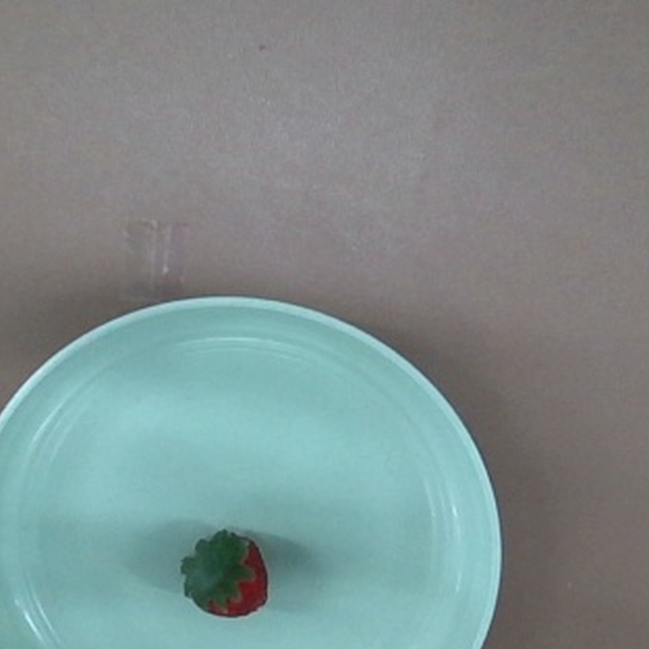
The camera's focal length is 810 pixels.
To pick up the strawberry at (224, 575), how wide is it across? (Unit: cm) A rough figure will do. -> About 3 centimetres, judging by the image.
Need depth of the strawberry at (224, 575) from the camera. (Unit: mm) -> 292 millimetres from the camera.
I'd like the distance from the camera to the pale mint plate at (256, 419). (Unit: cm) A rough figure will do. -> The pale mint plate at (256, 419) sits about 30 centimetres away.
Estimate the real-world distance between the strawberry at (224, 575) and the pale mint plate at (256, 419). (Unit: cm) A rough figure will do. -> Just about 6 centimetres.
